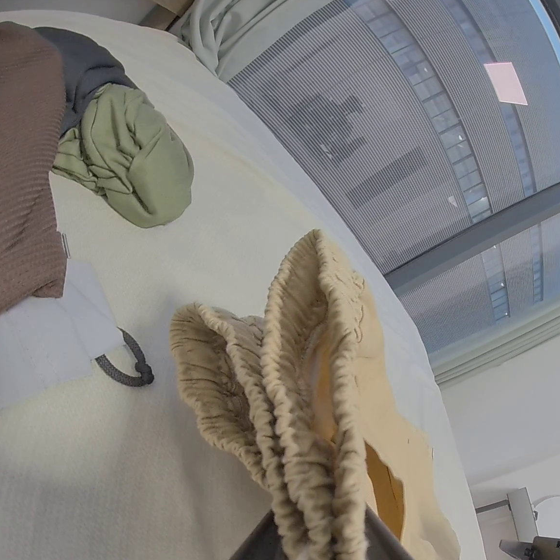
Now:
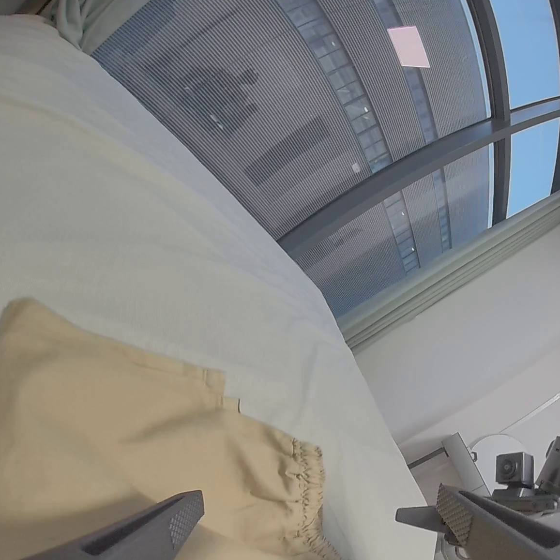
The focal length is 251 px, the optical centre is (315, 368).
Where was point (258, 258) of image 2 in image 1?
[380, 304]
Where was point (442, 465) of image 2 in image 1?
[501, 518]
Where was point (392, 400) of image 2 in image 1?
[466, 443]
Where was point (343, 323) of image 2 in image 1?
[432, 361]
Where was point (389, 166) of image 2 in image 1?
[492, 215]
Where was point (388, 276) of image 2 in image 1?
[481, 320]
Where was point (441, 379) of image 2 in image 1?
[518, 430]
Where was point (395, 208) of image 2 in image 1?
[495, 256]
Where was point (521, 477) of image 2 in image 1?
out of view
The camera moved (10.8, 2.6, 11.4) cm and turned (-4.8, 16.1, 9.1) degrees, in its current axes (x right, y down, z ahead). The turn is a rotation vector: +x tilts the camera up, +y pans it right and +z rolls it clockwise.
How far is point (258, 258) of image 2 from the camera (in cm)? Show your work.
Same point in image 1: (380, 304)
Lens distortion: too large to triangulate
Depth by eye ≈ 66.3 cm
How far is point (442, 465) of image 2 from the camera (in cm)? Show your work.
Same point in image 1: (501, 518)
Lens distortion: too large to triangulate
Depth by eye ≈ 208.7 cm
